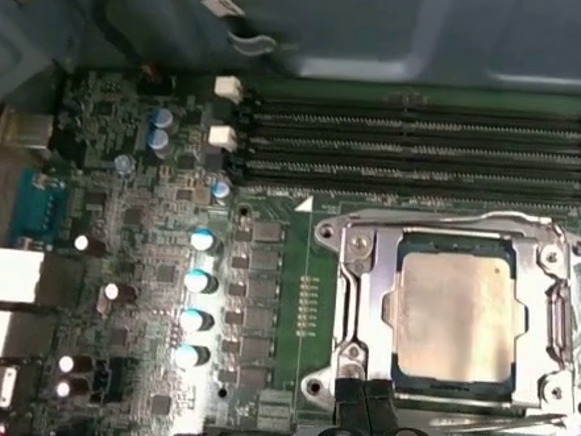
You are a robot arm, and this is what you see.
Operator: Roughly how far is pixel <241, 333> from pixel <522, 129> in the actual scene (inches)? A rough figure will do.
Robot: I'd say 5 inches.
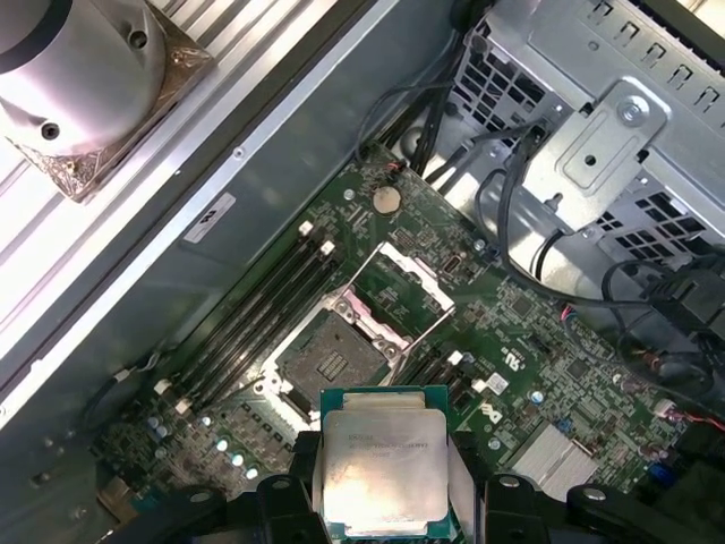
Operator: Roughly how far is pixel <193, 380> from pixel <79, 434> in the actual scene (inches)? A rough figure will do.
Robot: I'd say 3 inches.
